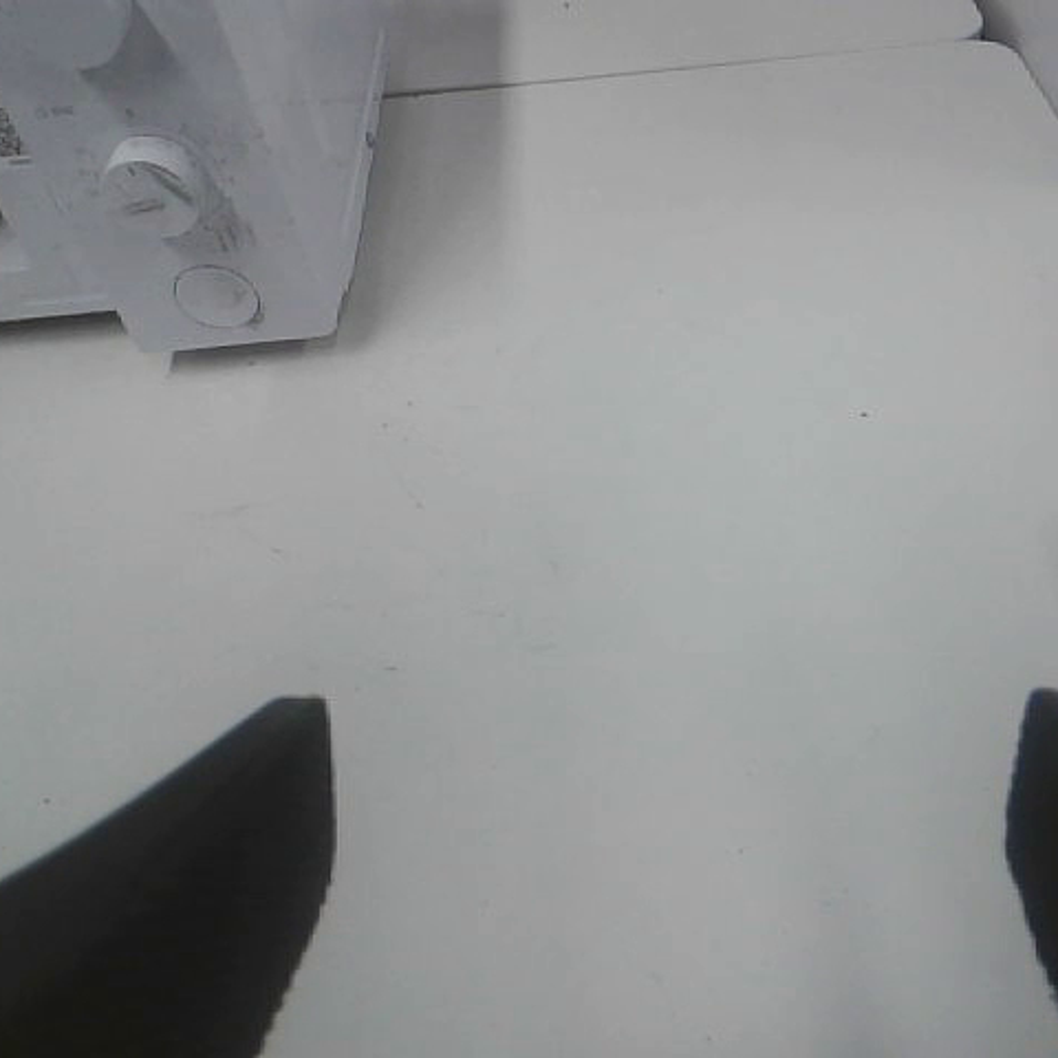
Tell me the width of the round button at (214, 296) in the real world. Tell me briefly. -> The round button at (214, 296) measures 3.6cm across.
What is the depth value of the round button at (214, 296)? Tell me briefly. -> The estimated depth of the round button at (214, 296) from the camera is 49.6cm.
